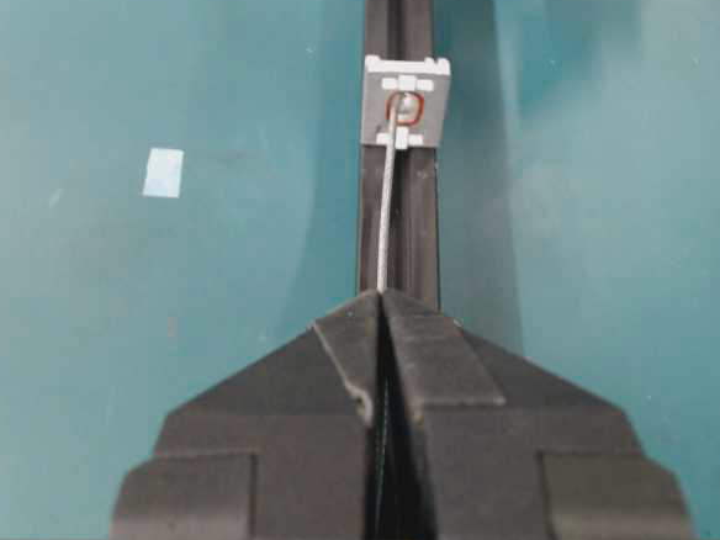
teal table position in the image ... (157, 328)
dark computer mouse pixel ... Not visible
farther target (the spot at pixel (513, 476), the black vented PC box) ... Not in view
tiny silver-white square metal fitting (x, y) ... (405, 101)
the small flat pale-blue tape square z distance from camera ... 25 centimeters
